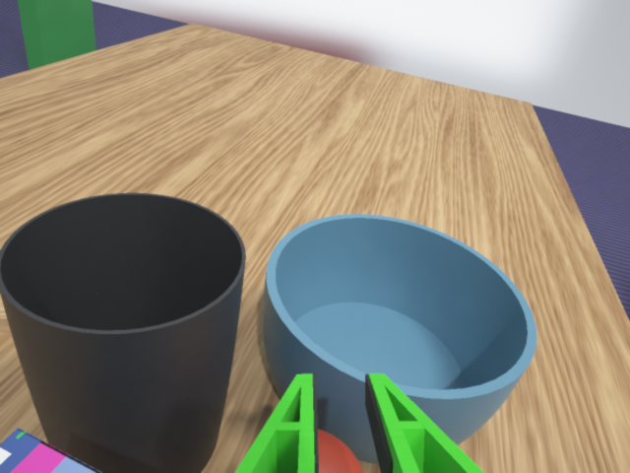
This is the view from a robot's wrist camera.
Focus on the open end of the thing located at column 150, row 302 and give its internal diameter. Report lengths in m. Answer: approx. 0.077m
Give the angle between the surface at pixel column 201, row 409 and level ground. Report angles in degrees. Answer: approx. 88°
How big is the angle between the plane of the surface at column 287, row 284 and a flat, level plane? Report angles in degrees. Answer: approx. 83°
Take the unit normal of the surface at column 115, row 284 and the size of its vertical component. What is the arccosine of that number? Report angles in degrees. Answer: approx. 88°
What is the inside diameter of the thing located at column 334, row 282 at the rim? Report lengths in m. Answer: approx. 0.127m
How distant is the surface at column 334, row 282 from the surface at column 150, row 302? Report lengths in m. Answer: approx. 0.122m
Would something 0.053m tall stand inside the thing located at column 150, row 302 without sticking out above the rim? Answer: yep
